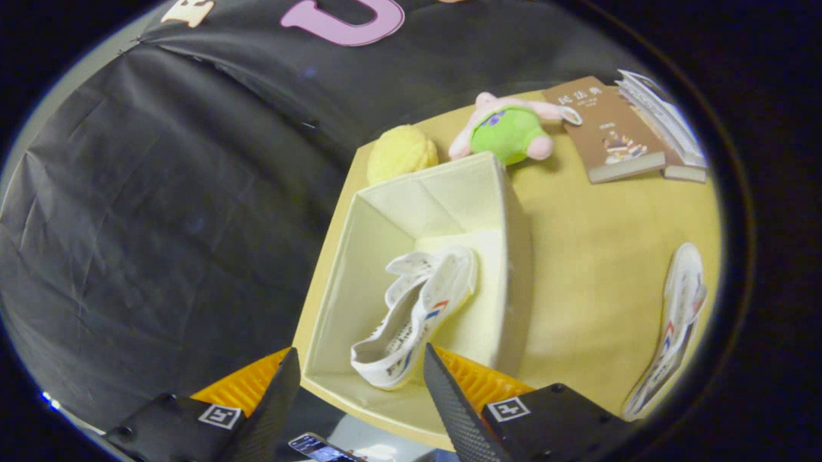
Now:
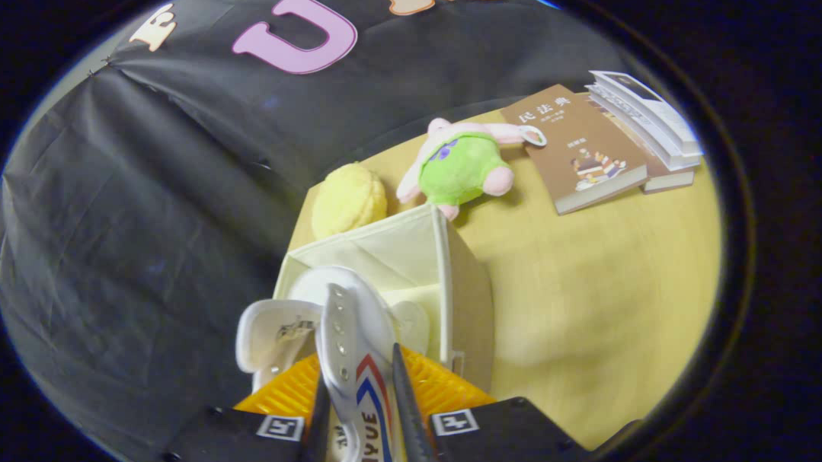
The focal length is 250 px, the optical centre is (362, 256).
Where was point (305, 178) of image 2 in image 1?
[356, 138]
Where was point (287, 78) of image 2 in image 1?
[337, 49]
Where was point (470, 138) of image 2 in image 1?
[516, 111]
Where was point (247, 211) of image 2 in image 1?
[298, 168]
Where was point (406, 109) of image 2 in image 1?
[452, 84]
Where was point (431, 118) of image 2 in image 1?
[478, 92]
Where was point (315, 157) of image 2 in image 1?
[365, 120]
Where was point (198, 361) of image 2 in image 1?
[239, 309]
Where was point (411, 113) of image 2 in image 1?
[457, 87]
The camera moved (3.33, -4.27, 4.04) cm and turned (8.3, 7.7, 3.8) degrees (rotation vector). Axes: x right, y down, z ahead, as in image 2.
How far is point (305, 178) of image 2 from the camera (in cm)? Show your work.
Match in image 1: (356, 138)
Lens distortion: too large to triangulate
Estimated depth ≈ 88.9 cm
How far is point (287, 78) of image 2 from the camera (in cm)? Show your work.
Match in image 1: (337, 49)
Lens distortion: too large to triangulate
Estimated depth ≈ 52.1 cm
